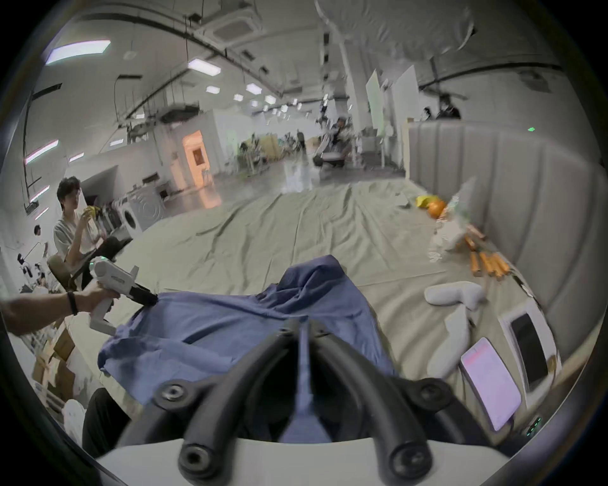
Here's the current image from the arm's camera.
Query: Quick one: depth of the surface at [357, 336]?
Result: Somewhere near 11 inches.
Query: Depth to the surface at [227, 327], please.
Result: Its depth is about 13 inches.
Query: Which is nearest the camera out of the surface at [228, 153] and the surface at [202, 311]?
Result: Going with the surface at [202, 311].
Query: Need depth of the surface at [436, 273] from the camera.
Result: The camera is 14 inches from the surface at [436, 273].
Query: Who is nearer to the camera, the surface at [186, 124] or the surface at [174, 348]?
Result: The surface at [174, 348] sits closer.
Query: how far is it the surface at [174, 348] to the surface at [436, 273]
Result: 24 inches or so.
